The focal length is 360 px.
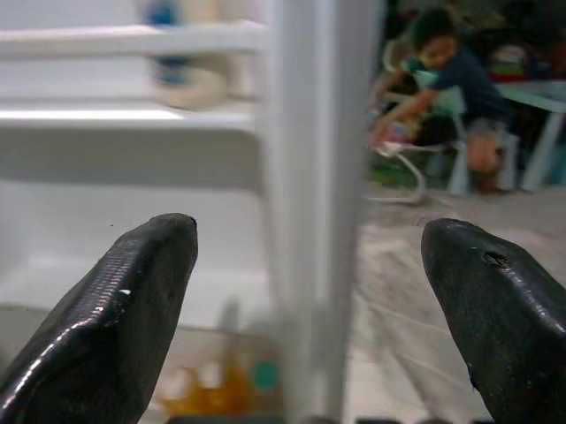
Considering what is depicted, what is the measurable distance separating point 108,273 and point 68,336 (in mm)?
13

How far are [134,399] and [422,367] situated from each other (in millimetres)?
1061

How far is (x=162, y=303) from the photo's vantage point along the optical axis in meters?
0.07

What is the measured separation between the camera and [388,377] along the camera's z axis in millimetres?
946

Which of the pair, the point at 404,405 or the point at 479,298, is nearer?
the point at 479,298

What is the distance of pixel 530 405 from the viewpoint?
0.206 ft

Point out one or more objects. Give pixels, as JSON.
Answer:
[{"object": "person", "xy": [451, 79]}, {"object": "bottle", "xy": [185, 62]}]

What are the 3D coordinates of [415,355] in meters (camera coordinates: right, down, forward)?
(0.367, 0.399, 0.999)

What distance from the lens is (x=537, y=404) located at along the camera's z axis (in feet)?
0.20

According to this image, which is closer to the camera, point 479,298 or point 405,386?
point 479,298

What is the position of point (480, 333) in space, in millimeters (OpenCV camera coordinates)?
(41, 25, 74)

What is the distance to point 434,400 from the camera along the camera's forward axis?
2.936ft

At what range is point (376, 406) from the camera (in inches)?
34.63

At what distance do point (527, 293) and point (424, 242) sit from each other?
4.4cm

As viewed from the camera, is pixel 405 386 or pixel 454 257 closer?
pixel 454 257

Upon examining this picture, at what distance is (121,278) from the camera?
0.06m

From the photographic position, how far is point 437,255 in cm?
9.4

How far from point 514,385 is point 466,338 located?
0.01 meters
